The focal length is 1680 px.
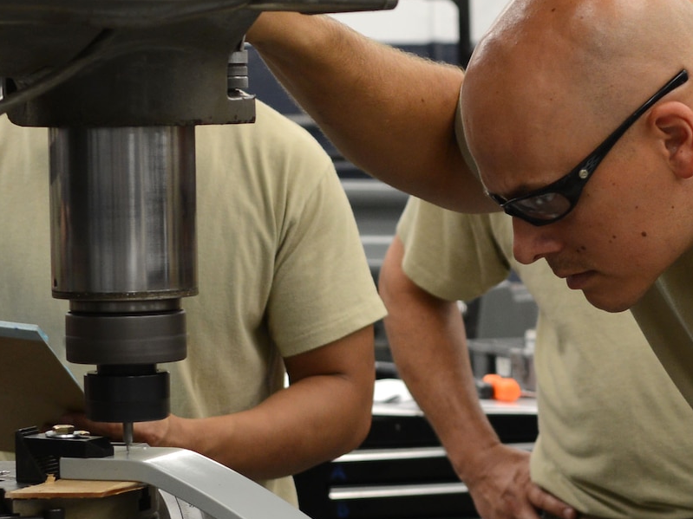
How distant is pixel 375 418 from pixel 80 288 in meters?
1.81

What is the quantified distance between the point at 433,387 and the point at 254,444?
2.14 feet

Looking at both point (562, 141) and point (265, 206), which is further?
point (265, 206)

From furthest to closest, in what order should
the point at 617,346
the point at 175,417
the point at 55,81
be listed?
1. the point at 617,346
2. the point at 175,417
3. the point at 55,81

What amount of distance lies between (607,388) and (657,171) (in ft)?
3.02

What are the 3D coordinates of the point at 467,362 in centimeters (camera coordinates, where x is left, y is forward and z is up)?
(-18, 244, -15)

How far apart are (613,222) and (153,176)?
390 millimetres

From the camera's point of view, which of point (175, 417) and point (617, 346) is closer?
point (175, 417)

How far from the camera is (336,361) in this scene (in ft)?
6.31

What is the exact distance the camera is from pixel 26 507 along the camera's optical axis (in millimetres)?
1063

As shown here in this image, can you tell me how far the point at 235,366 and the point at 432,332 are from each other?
0.57 meters

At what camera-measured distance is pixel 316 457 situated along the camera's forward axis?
1882mm

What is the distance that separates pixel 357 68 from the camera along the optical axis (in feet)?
4.59

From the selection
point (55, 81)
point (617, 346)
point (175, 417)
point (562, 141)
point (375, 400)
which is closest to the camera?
point (55, 81)

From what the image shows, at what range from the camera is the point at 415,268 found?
7.85ft

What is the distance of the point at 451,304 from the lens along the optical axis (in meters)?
2.44

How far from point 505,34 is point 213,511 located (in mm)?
416

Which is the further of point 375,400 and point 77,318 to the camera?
point 375,400

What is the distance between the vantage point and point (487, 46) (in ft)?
4.06

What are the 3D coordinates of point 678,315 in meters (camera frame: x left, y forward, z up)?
(-0.29, 1.44, -0.05)

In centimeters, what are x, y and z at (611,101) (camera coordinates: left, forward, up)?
(-19, 120, 11)

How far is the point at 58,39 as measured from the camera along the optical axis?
3.09 ft

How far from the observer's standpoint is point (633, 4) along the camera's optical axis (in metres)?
1.21
